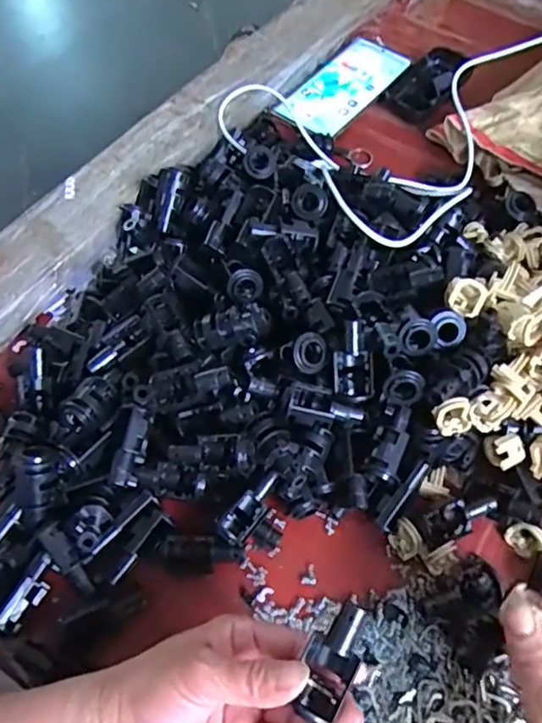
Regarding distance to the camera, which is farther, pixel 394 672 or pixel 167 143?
pixel 167 143

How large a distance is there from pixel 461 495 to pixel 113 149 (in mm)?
414

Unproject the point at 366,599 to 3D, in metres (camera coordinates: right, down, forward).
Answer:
(0.062, 0.154, 0.388)

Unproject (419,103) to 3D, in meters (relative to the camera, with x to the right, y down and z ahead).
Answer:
(0.152, -0.264, 0.603)

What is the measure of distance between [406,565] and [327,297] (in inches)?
7.51

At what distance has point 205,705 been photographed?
0.277m

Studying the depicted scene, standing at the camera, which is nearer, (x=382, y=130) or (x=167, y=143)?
(x=167, y=143)

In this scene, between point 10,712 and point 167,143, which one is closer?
point 10,712

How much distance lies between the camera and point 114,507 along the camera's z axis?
0.384 m

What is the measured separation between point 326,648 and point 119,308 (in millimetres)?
275

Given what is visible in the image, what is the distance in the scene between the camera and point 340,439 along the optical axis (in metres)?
0.405

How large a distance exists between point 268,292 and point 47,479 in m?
0.196

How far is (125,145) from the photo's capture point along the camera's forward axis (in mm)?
541

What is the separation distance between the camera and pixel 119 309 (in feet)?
1.461

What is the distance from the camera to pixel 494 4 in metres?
0.734

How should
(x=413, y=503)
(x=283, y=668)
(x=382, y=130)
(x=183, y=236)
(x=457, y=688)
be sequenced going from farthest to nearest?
(x=382, y=130)
(x=183, y=236)
(x=413, y=503)
(x=457, y=688)
(x=283, y=668)

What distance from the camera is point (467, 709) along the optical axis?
34.9cm

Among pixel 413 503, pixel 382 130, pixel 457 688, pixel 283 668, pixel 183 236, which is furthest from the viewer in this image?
pixel 382 130

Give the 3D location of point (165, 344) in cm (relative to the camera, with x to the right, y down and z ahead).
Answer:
(-7.2, -1.2, 40.3)

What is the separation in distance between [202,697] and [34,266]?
0.343 m

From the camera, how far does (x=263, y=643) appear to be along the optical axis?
0.303 meters

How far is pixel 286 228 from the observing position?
1.422 ft

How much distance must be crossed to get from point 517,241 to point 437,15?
399mm
